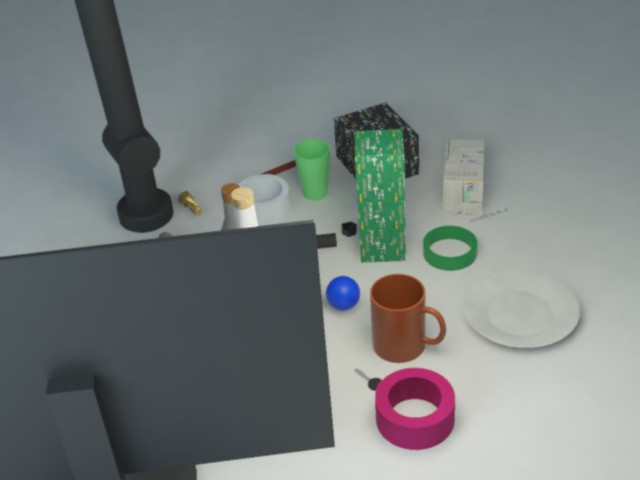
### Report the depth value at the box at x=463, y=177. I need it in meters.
Looking through the camera, the box at x=463, y=177 is about 1.82m away.

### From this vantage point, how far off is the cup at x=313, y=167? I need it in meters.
From the lens, the cup at x=313, y=167 is about 1.86m away.

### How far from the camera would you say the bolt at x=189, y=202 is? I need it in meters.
The distance from the camera to the bolt at x=189, y=202 is 1.91m.

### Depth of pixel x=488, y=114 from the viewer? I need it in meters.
The distance from the camera to pixel x=488, y=114 is 2.11m.

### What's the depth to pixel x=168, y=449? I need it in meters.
Pixel x=168, y=449 appears at a camera distance of 1.32m.

